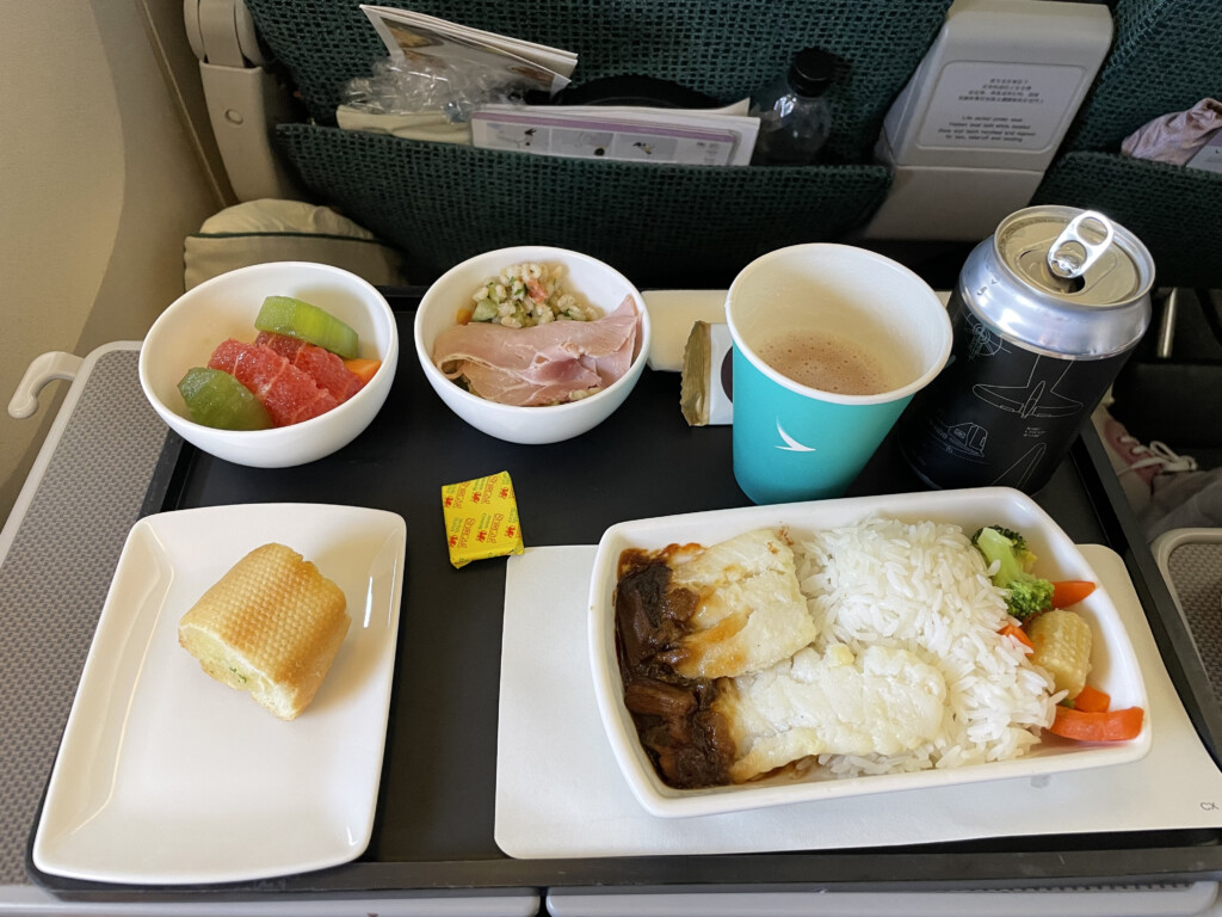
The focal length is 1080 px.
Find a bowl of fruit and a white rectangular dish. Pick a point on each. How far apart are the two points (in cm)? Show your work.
Bowl of fruit: pixel (271, 362), depth ≈ 40.0 cm
White rectangular dish: pixel (849, 512), depth ≈ 37.7 cm
Difference across the image ≈ 21.6 cm
Depth difference = 40.0 - 37.7 = 2.3 cm
Total distance = sqrt(difference across the image^2 + depth difference^2) = sqrt(21.6^2 + 2.3^2) = 21.7 cm
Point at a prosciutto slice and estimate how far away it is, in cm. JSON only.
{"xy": [541, 357], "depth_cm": 41.3}
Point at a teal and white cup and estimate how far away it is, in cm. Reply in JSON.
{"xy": [824, 363], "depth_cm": 41.0}
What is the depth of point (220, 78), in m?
0.487
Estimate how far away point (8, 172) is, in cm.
43.2
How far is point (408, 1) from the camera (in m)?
0.436
